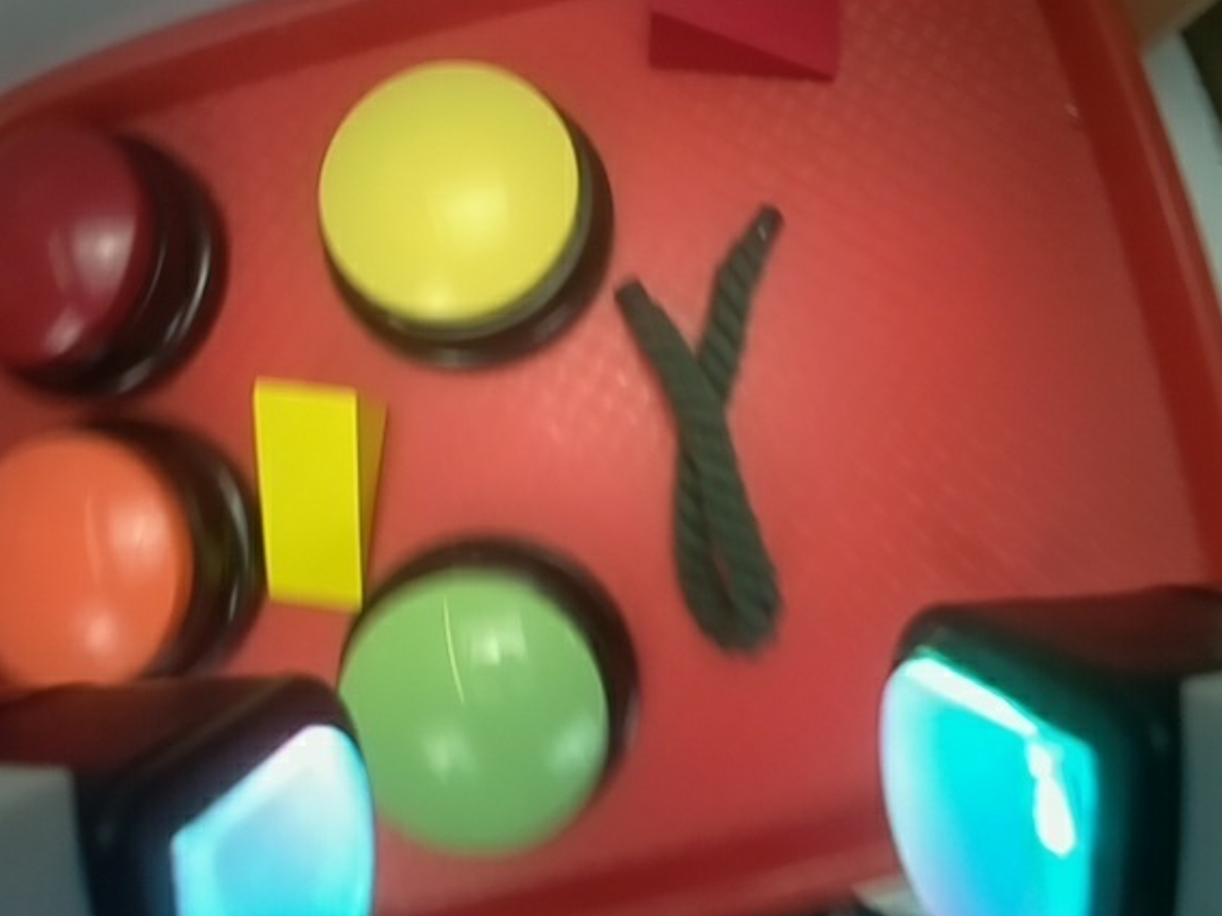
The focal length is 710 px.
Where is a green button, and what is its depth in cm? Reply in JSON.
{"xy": [479, 699], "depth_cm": 18.5}
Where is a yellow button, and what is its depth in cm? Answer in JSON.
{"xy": [453, 197], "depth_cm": 19.0}
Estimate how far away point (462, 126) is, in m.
0.192
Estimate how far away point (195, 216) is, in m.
0.214
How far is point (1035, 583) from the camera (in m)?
0.216
